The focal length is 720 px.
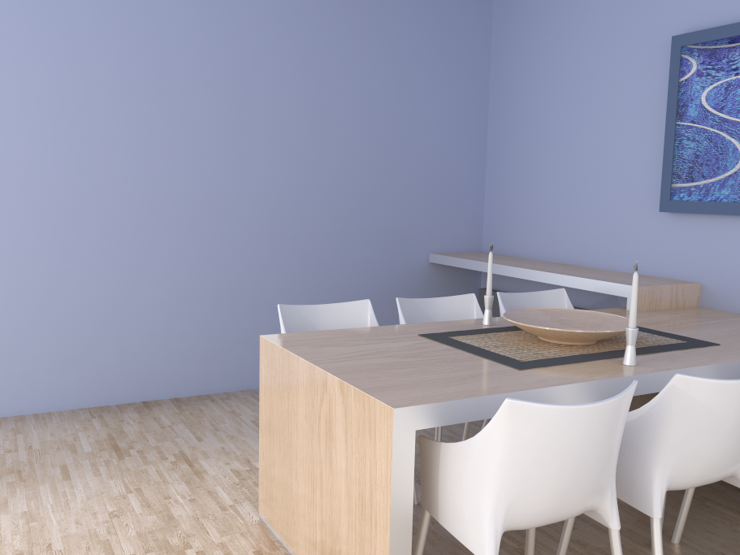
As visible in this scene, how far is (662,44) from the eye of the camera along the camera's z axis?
3.88 metres

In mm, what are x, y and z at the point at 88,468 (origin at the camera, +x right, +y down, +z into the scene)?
(-1271, 861, 3223)

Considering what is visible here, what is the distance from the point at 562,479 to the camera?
180 cm

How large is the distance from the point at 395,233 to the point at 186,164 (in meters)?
1.50

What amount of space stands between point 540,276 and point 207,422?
202 centimetres

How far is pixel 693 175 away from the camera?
3.66 metres

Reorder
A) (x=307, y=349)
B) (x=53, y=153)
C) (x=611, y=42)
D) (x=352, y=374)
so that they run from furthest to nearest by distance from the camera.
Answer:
(x=611, y=42), (x=53, y=153), (x=307, y=349), (x=352, y=374)

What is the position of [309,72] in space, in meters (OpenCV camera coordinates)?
(-0.38, -1.28, 4.50)

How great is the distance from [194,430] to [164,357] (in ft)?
2.20

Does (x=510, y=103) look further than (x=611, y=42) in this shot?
Yes

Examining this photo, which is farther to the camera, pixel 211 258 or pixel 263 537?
pixel 211 258

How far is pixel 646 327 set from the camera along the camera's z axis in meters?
3.09

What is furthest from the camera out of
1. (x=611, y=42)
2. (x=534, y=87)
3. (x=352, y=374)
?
(x=534, y=87)

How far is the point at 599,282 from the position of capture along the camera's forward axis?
3.72m

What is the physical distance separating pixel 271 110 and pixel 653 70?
219cm

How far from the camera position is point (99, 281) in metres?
4.04

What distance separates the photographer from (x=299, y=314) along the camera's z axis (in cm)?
309

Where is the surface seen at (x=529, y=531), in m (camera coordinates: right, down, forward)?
(0.50, 0.81, 2.29)

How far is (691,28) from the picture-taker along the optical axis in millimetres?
3716

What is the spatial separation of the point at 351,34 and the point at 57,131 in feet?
6.23

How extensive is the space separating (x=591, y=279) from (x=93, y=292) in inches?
107

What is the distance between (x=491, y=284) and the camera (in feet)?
9.99
